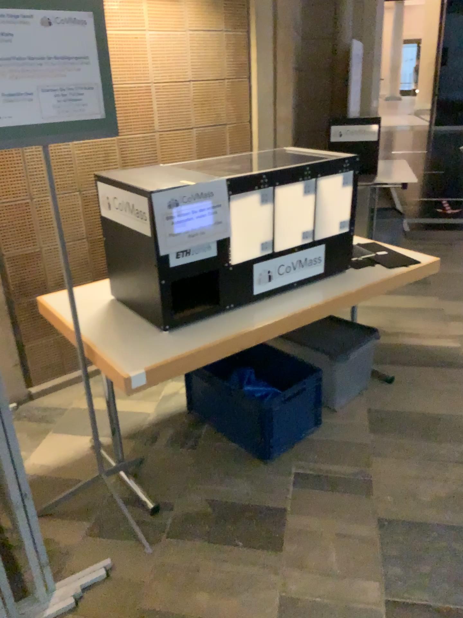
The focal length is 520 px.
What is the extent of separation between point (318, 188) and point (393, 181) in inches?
114

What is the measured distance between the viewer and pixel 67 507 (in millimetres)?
2090

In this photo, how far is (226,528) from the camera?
1965 mm

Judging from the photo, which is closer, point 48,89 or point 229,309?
point 48,89

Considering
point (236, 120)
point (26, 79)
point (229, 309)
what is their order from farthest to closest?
1. point (236, 120)
2. point (229, 309)
3. point (26, 79)

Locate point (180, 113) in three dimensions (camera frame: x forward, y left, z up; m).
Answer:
(2.95, 0.28, 1.08)

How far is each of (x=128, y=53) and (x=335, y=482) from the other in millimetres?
2304

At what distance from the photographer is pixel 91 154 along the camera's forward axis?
107 inches

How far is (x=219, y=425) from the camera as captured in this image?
2.50 meters

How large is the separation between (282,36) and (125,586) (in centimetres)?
311

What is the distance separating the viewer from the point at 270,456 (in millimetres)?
2295

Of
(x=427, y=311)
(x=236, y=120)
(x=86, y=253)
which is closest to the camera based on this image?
(x=86, y=253)

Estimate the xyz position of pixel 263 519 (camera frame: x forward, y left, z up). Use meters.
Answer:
(2.00, -0.13, -0.84)

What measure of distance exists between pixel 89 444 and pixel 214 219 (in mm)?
1278

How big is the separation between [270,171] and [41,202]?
1205 millimetres

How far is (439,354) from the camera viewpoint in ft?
10.1

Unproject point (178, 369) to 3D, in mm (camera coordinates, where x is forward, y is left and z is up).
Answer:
(1724, 174, -224)

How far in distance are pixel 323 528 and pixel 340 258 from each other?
1.14m

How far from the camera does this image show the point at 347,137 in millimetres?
4770

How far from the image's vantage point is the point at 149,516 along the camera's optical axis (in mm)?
2031

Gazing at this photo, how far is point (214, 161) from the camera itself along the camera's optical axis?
220cm

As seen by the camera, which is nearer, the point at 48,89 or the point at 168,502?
the point at 48,89

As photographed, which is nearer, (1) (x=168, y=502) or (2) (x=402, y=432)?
(1) (x=168, y=502)
